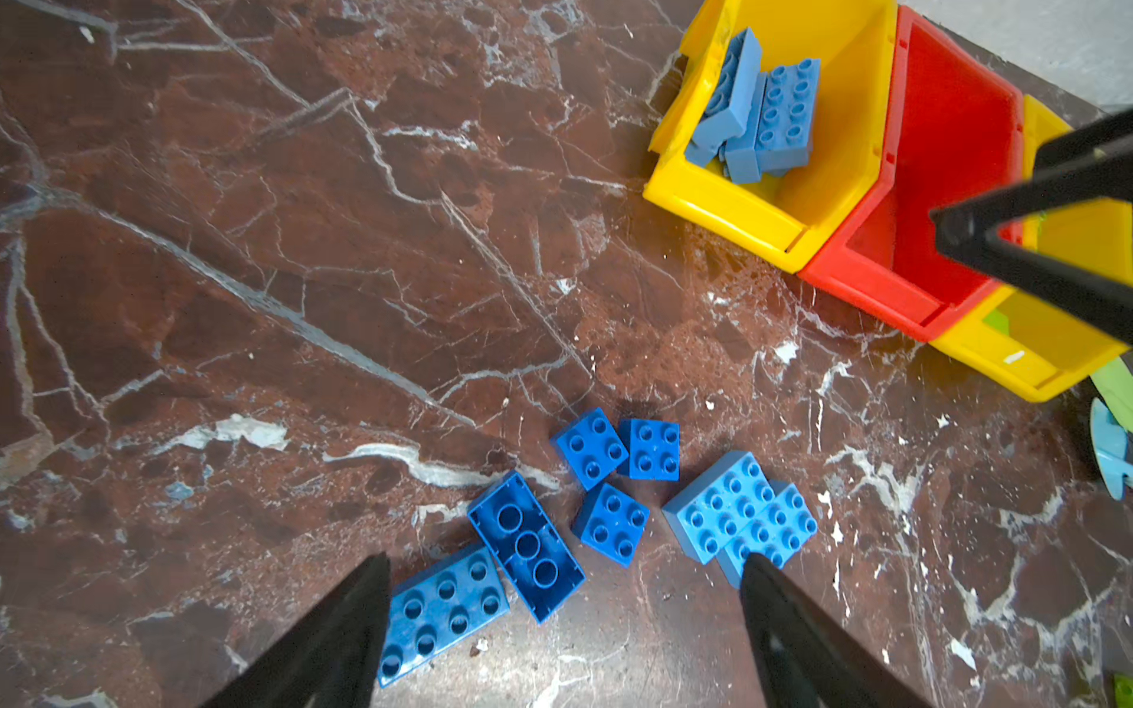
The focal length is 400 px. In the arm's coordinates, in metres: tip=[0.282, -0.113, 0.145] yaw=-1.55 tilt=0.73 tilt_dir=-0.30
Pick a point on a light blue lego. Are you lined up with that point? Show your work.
Light blue lego: pixel (717, 505)
Where the gripper would land if lowered vertically: (498, 509)
Offset right in the image ≈ 0.130 m
Offset up in the image ≈ -0.004 m
Image right, in the arm's axes = (cos(yaw), sin(yaw)) = (cos(-1.55), sin(-1.55)) = (0.021, -1.000)
Image up, in the arm's axes = (-sin(yaw), cos(yaw)) = (1.000, 0.021)
Move = offset right × image right + offset up × image up = 0.130 × (0.021, -1.000) + (-0.004) × (1.000, 0.021) = (-0.001, -0.130) m
Target = tip + move = (0.282, -0.113) + (-0.001, -0.130) = (0.281, -0.243) m
Distance to move = √((-0.001)² + (-0.130)²) = 0.130 m
Lined up (within 0.02 m)? 0.130 ≥ 0.02, so no
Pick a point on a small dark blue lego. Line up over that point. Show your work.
Small dark blue lego: pixel (509, 520)
Where the gripper would land if lowered vertically: (498, 509)
Offset right in the image ≈ 0.007 m
Offset up in the image ≈ -0.006 m
Image right, in the arm's axes = (cos(yaw), sin(yaw)) = (cos(-1.55), sin(-1.55)) = (0.021, -1.000)
Image up, in the arm's axes = (-sin(yaw), cos(yaw)) = (1.000, 0.021)
Move = offset right × image right + offset up × image up = 0.007 × (0.021, -1.000) + (-0.006) × (1.000, 0.021) = (-0.006, -0.007) m
Target = tip + move = (0.282, -0.113) + (-0.006, -0.007) = (0.276, -0.120) m
Distance to move = √((-0.006)² + (-0.007)²) = 0.009 m
Lined up already (within 0.02 m)? 0.009 < 0.02, so yes
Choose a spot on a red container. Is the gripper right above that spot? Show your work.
Red container: pixel (953, 121)
Where the gripper would land if lowered vertically: (498, 509)
Offset right in the image ≈ 0.347 m
Offset up in the image ≈ 0.264 m
Image right, in the arm's axes = (cos(yaw), sin(yaw)) = (cos(-1.55), sin(-1.55)) = (0.021, -1.000)
Image up, in the arm's axes = (-sin(yaw), cos(yaw)) = (1.000, 0.021)
Move = offset right × image right + offset up × image up = 0.347 × (0.021, -1.000) + 0.264 × (1.000, 0.021) = (0.271, -0.341) m
Target = tip + move = (0.282, -0.113) + (0.271, -0.341) = (0.553, -0.454) m
Distance to move = √(0.271² + (-0.341)²) = 0.436 m
Lined up (within 0.02 m)? 0.436 ≥ 0.02, so no
